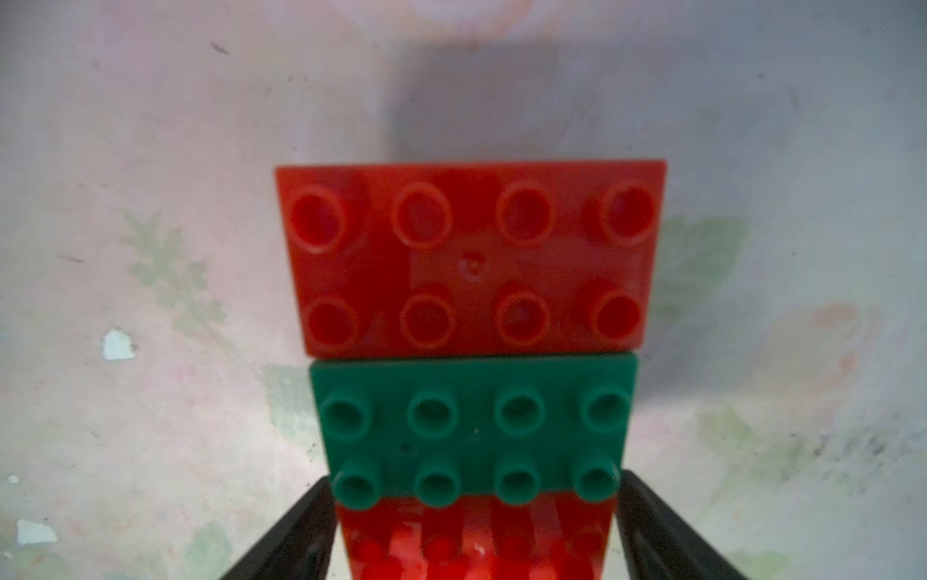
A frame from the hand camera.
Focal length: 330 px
TCP centering move for the dark green brick at column 471, row 427: 0.0 centimetres right / 3.7 centimetres up
